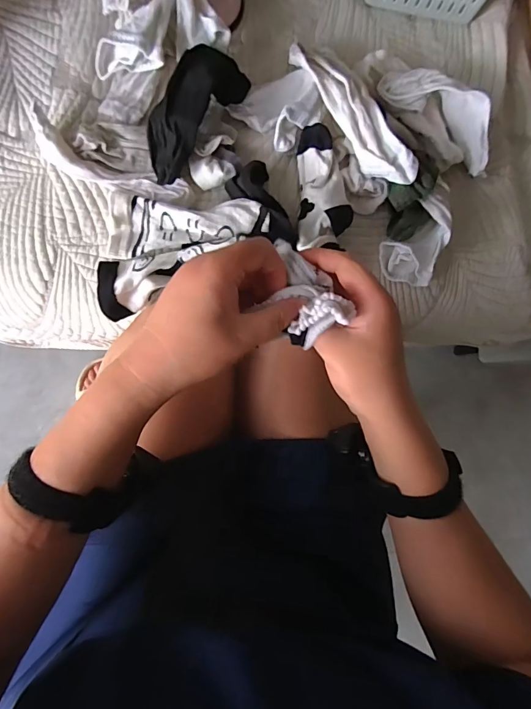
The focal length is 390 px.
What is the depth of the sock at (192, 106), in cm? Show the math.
Opposite edges: (237, 64), (152, 167)
True size ≈ 14.6 cm
Apparent size = √((237 − 152)² + (167 − 64)²) = 134 px
Distance = focal length × true size / apparent size = 390 × 14.6 / 134 = 42.5 cm
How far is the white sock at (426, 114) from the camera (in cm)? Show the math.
Opposite edges: (370, 53), (484, 172)
True size ≈ 20.0 cm
Apparent size = √((484 − 370)² + (172 − 53)²) = 165 px
Distance = focal length × true size / apparent size = 390 × 20.0 / 165 = 47.3 cm
